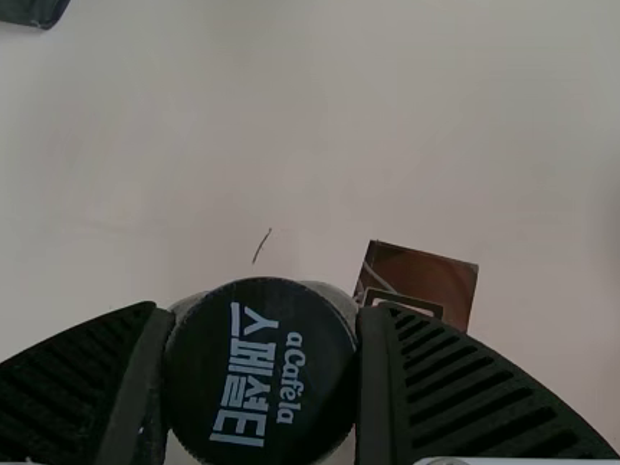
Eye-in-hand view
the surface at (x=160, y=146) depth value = 33.9cm.
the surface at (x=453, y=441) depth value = 8.1cm.
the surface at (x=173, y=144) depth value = 33.9cm.
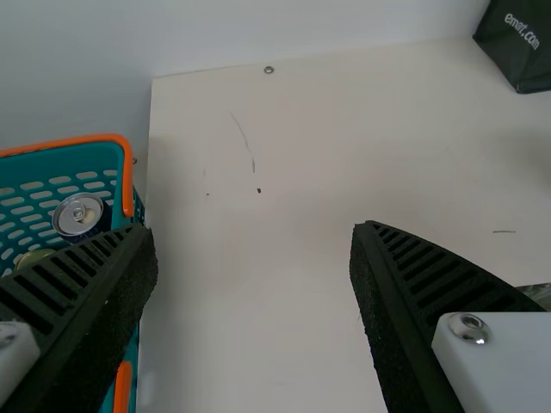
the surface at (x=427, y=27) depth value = 48.7cm.
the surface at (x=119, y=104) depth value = 51.7cm.
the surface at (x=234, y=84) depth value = 47.3cm.
